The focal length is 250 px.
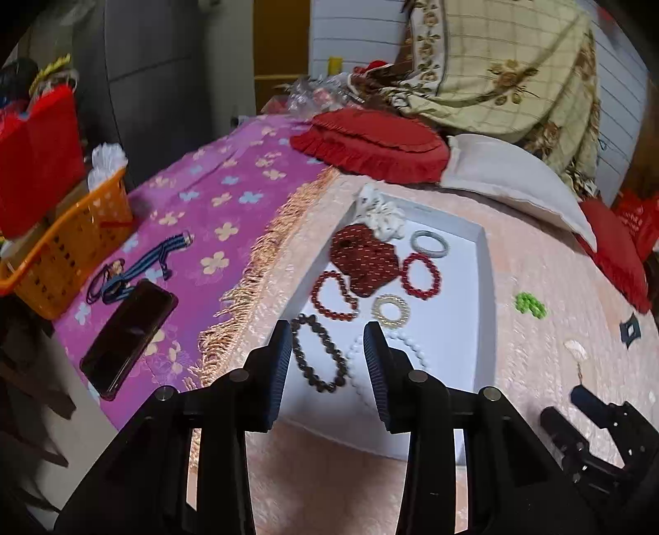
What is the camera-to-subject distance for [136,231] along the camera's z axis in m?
0.357

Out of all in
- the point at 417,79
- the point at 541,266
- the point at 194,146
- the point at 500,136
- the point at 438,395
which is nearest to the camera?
the point at 438,395

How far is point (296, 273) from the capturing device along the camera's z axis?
0.304m

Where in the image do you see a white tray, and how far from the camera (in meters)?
(461, 296), 0.284 meters

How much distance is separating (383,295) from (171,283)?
10.60 inches

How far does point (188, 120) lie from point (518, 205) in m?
1.446

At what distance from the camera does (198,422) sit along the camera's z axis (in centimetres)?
6.2

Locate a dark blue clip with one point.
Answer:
(629, 329)

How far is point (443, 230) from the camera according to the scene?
37.2 centimetres

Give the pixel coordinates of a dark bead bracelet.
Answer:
(319, 354)

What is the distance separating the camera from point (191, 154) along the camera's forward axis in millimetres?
576

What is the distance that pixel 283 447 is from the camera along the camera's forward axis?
17.1cm

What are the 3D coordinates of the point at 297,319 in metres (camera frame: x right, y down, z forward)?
(-0.029, 0.051, 0.257)

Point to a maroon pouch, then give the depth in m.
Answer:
(365, 257), 0.281 m

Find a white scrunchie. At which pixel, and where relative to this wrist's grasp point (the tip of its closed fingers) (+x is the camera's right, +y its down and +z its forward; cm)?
[381, 212], offset (8.0, -11.6, 22.1)

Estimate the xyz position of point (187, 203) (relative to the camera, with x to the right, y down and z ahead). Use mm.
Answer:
(-259, -123, 414)

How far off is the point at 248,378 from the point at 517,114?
1.064 meters

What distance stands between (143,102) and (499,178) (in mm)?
1309

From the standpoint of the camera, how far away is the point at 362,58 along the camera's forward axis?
86.5 cm

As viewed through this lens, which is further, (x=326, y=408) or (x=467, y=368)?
(x=467, y=368)

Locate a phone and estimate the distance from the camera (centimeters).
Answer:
(128, 333), 22.6 centimeters

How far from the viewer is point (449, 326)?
25.5 centimetres

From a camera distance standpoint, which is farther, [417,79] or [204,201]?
[417,79]
